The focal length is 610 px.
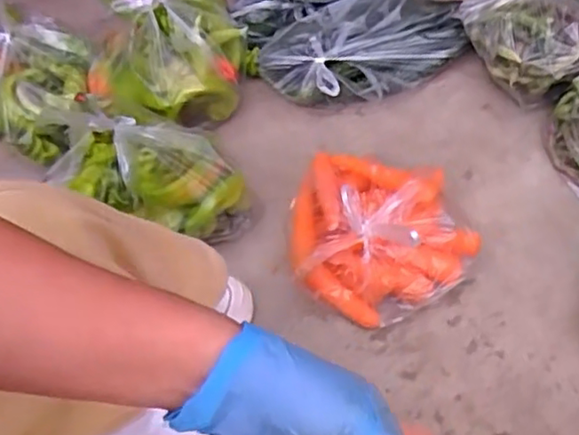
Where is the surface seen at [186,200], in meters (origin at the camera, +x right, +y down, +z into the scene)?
(-0.136, -0.023, 0.866)

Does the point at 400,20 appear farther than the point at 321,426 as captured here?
Yes

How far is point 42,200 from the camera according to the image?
41.1 centimetres

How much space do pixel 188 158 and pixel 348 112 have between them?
1.091 ft

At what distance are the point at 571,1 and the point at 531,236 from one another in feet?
1.268

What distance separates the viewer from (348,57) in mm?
1039

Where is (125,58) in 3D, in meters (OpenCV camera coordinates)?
(-0.266, -0.264, 1.065)

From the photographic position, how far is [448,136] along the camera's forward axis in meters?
1.002

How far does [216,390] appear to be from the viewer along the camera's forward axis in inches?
11.60

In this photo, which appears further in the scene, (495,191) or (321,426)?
(495,191)

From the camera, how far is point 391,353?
80.1 cm

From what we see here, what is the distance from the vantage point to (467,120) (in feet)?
3.301

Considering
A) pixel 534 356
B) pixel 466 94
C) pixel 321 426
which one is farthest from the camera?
pixel 466 94

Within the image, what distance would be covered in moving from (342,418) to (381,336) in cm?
53.4

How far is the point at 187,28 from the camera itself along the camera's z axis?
106.6 centimetres

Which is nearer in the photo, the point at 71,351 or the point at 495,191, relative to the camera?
the point at 71,351

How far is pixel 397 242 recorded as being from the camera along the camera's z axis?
0.790 m

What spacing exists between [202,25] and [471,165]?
53.7cm

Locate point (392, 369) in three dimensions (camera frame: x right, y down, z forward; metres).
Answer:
(0.135, 0.198, 0.789)

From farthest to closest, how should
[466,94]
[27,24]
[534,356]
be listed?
[27,24]
[466,94]
[534,356]

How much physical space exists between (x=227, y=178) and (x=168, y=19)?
351 millimetres

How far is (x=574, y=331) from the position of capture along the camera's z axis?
2.468 feet

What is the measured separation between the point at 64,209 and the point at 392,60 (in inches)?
29.95
